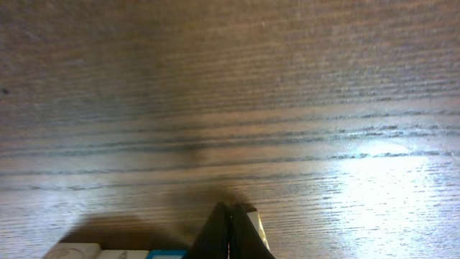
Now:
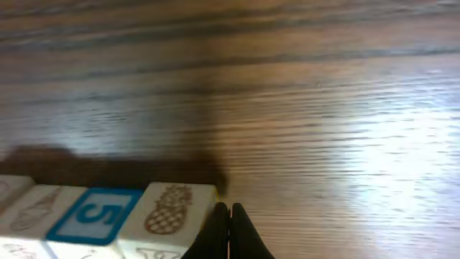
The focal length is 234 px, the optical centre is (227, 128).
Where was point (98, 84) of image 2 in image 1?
[176, 174]
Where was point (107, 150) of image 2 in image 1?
[171, 220]
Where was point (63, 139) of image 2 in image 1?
[136, 213]
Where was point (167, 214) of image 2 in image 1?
out of view
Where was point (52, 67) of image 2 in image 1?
[143, 164]
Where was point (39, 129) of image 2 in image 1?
[118, 206]
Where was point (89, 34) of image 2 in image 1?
[176, 144]
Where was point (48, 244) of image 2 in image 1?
out of view
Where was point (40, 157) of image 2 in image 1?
[112, 227]
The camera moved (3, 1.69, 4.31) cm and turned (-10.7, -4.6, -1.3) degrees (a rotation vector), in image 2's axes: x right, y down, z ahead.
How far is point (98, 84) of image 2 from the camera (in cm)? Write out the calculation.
In image 1: (176, 174)
Lens distortion: small
With the camera's turn undone = (176, 174) rotated by (10.7, 4.6, 1.3) degrees = (196, 128)
Shift in x = 196 - 98 = 98 px
Pixels from centre = 196 - 227 = -31 px
Depth = (focal length · move right - pixels from centre · move ahead) / shift = (234 · 3 - (-31) · 4.31) / 98 = (702 - (-133.61)) / 98 = 835.61 / 98 = 8.5 cm
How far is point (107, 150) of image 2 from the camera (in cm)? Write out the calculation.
In image 1: (171, 220)
Lens distortion: small
With the camera's turn undone = (171, 220) rotated by (10.7, 4.6, 1.3) degrees = (191, 170)
Shift in x = 191 - 107 = 84 px
Pixels from centre = 191 - 227 = -36 px
Depth = (focal length · move right - pixels from centre · move ahead) / shift = (234 · 3 - (-36) · 4.31) / 84 = (702 - (-155.16)) / 84 = 857.16 / 84 = 10.2 cm
